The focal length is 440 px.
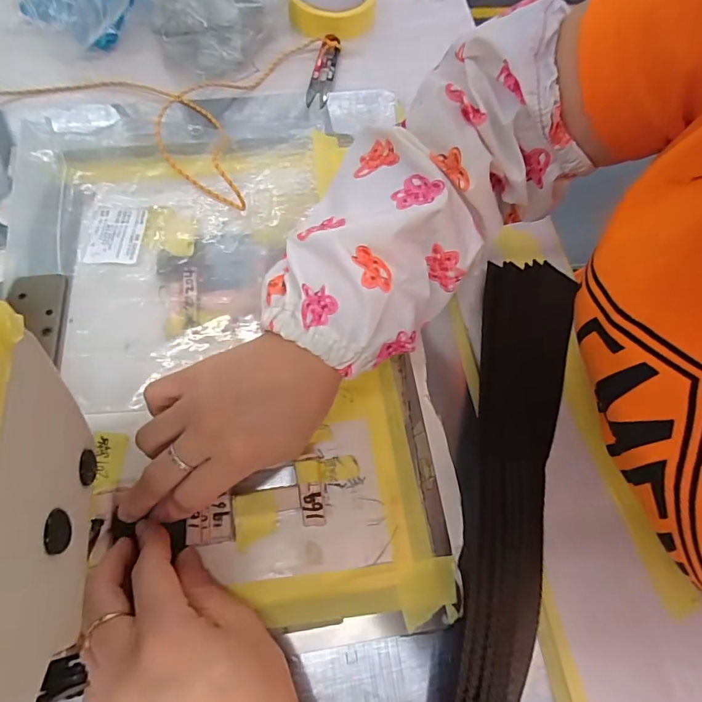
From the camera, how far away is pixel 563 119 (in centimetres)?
23.6

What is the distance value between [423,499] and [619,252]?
0.177 meters

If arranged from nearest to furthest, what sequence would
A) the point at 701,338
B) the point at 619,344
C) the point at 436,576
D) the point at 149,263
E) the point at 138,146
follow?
the point at 701,338 < the point at 619,344 < the point at 436,576 < the point at 149,263 < the point at 138,146

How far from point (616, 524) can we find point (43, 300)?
16.28 inches

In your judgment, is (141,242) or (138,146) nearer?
(141,242)

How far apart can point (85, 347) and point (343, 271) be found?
197 mm

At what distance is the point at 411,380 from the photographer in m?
0.301

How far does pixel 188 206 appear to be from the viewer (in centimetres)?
35.3

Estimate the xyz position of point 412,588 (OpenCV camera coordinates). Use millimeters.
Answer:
(35, 135, 248)

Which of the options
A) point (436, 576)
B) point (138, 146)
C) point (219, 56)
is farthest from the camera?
point (219, 56)

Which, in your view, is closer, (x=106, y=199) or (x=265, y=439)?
(x=265, y=439)

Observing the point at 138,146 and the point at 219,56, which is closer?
the point at 138,146

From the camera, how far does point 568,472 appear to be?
29.5 centimetres

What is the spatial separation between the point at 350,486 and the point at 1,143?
0.434 m

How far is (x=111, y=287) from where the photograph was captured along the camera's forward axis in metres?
0.321

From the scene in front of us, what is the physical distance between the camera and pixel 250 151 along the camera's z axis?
38.1 centimetres

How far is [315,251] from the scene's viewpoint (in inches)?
9.64

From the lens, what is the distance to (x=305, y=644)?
23.4 centimetres

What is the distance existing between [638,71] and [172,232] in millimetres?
306

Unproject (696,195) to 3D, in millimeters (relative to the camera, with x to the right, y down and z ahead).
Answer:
(153, -69, 192)

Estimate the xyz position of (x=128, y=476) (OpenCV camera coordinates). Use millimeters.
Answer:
(-137, 77, 267)

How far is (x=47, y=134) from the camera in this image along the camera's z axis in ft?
1.236

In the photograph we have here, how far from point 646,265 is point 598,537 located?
171 mm
